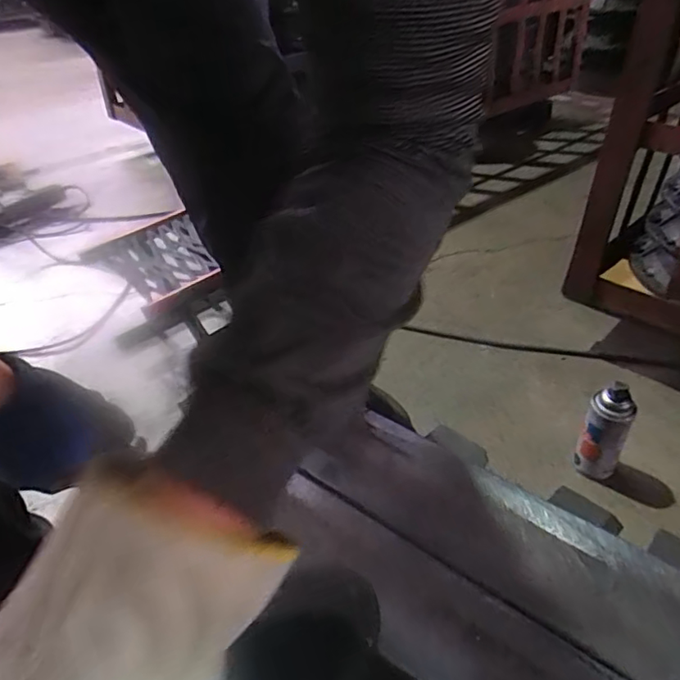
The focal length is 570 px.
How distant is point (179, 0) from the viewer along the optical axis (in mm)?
508

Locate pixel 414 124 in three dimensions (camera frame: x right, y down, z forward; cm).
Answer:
(3.6, -10.6, 27.5)

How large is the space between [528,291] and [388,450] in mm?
786

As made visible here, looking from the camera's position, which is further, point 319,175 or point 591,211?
point 591,211

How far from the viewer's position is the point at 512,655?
544 millimetres

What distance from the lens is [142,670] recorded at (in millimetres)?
209

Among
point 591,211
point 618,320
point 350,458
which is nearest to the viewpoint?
point 350,458

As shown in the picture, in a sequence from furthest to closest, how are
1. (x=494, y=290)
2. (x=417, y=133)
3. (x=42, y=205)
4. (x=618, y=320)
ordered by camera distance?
(x=42, y=205) → (x=494, y=290) → (x=618, y=320) → (x=417, y=133)

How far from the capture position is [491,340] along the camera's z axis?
1236 millimetres

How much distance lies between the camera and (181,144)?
559 mm

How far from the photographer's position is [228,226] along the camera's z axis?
56.2 centimetres

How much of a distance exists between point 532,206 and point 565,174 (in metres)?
0.513

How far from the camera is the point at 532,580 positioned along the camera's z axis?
0.615 metres

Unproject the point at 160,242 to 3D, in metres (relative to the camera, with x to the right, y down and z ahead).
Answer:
(-0.330, -0.180, 1.030)

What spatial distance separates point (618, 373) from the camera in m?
1.097

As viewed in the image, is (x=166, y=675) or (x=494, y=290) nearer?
(x=166, y=675)

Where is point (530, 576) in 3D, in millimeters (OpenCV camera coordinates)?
(204, 253, 619)

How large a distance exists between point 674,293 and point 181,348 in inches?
35.73

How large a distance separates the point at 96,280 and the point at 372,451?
0.910 m

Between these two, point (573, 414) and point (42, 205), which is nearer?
point (573, 414)

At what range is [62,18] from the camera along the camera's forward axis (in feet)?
1.703

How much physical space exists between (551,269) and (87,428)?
4.157ft
